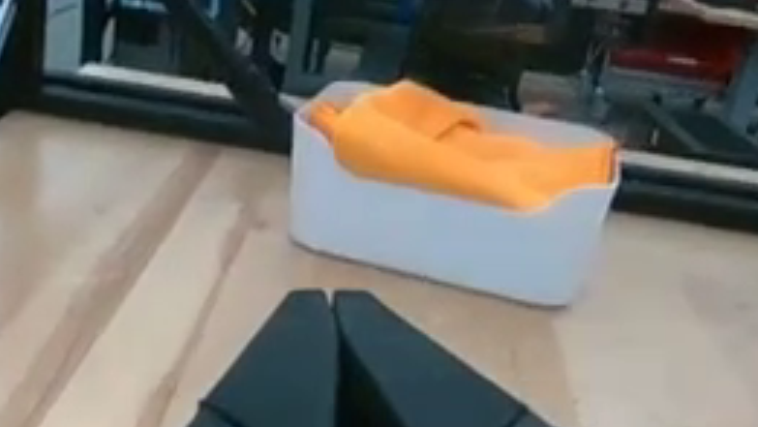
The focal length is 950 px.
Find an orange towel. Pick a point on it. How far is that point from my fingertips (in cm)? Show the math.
Where the fingertips would meet: pixel (337, 324), depth ~ 10.9 cm
Orange towel: pixel (410, 140), depth ~ 55.8 cm
Ahead = object depth - fingertip depth = 55.8 - 10.9 = 44.9 cm
Right of the fingertips ~ 8.7 cm
Down from the fingertips ~ -3.2 cm
Straight-line distance = sqrt(ahead**2 + right**2 + down**2) = sqrt(44.9**2 + 8.7**2 + (-3.2)**2) = 45.8 cm
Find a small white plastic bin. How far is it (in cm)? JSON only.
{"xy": [503, 251], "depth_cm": 55.1}
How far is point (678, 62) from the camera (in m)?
3.341
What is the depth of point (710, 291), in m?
0.603
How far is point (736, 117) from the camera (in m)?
2.959
